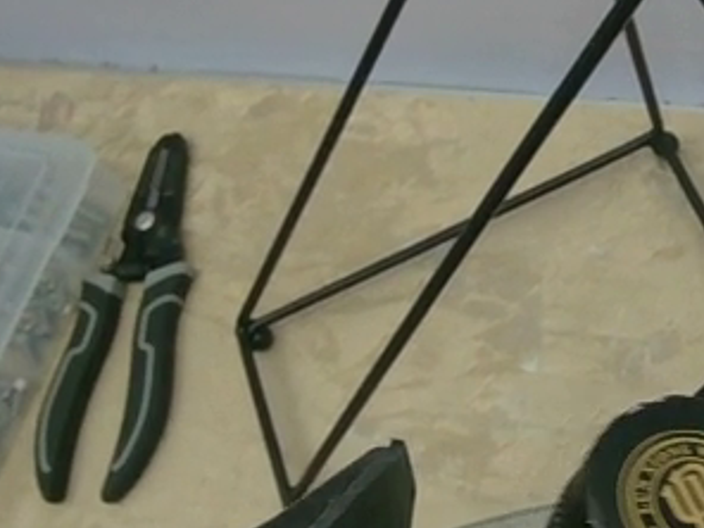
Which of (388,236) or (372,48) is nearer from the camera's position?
(372,48)

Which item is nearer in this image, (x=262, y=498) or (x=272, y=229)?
(x=262, y=498)

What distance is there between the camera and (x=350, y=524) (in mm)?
113

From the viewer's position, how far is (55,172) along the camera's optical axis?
0.513 meters

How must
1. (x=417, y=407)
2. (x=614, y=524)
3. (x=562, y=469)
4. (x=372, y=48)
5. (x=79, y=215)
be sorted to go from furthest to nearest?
(x=79, y=215), (x=417, y=407), (x=562, y=469), (x=372, y=48), (x=614, y=524)

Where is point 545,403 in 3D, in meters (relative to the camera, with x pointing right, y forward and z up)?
(0.076, 0.402, -0.055)

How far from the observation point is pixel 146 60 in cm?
57.9

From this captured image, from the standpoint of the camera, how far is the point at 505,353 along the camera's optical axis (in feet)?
1.371

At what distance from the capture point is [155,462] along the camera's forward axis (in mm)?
467

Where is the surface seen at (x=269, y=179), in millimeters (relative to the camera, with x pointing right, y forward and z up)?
(-36, 508, 40)

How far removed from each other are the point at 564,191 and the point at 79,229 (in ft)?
0.726

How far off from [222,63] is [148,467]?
0.674 feet

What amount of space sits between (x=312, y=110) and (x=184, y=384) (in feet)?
0.463

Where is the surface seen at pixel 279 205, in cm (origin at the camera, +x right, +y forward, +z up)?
(-3.1, 49.9, 2.7)

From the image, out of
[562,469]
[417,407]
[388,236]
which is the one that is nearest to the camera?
[562,469]

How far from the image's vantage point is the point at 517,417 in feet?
1.328

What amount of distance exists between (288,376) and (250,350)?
0.063 feet

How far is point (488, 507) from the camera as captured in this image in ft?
1.295

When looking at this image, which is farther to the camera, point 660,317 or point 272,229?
point 272,229

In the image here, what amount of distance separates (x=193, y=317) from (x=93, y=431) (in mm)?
63

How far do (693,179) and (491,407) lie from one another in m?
0.126

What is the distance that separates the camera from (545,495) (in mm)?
387

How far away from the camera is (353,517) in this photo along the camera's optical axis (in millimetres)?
115
